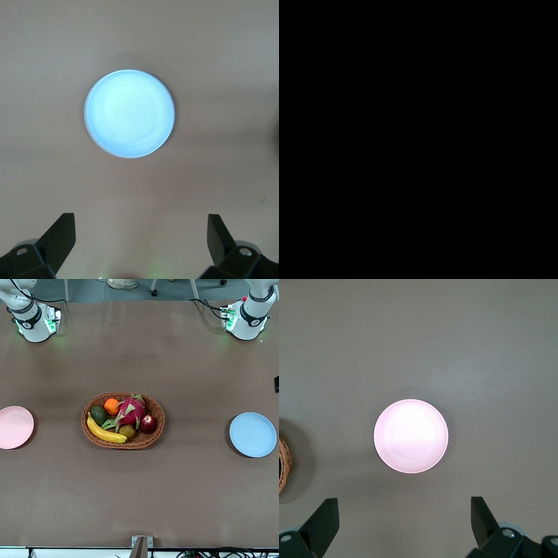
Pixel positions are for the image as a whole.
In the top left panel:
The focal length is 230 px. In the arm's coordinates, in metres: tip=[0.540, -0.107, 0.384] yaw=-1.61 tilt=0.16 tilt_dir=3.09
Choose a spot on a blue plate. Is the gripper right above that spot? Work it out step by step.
Blue plate: pixel (129, 113)
Going straight down, the gripper lands at: (150, 129)
Offset right in the picture ~ -0.049 m
Offset up in the picture ~ 0.039 m
Picture right, in the arm's axes = (cos(yaw), sin(yaw)) = (cos(-1.61), sin(-1.61)) = (-0.039, -0.999)
Picture up, in the arm's axes = (-sin(yaw), cos(yaw)) = (0.999, -0.039)
Move = offset right * picture right + offset up * picture up = -0.049 * (-0.039, -0.999) + 0.039 * (0.999, -0.039) = (0.041, 0.047) m
New position = tip + move = (0.540, -0.107) + (0.041, 0.047) = (0.581, -0.060) m
Length of the move = sqrt(0.041**2 + 0.047**2) = 0.062 m
Lined up (within 0.02 m)? 0.062 >= 0.02, so no
